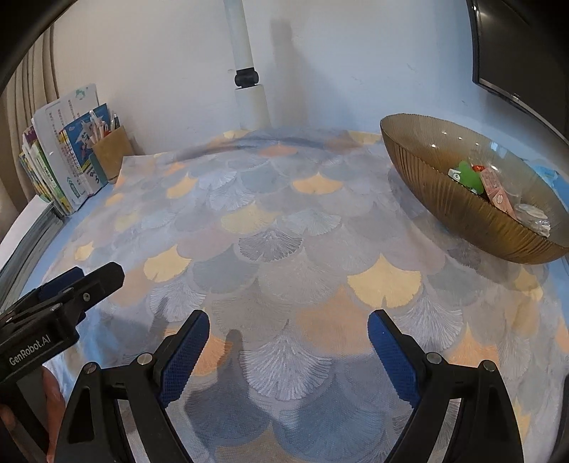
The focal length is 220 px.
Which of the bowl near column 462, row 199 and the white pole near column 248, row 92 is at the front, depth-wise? the bowl
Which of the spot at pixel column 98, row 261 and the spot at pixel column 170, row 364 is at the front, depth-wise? the spot at pixel column 170, row 364
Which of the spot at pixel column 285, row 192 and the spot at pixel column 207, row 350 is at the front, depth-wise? the spot at pixel column 207, row 350
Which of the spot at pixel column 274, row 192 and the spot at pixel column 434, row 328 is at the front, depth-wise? the spot at pixel column 434, row 328
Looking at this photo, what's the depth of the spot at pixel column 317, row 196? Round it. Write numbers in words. twenty-three centimetres
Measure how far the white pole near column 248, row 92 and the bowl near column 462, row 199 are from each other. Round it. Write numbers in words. thirty centimetres
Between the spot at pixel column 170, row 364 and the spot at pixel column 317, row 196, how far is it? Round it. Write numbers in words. twenty-one centimetres
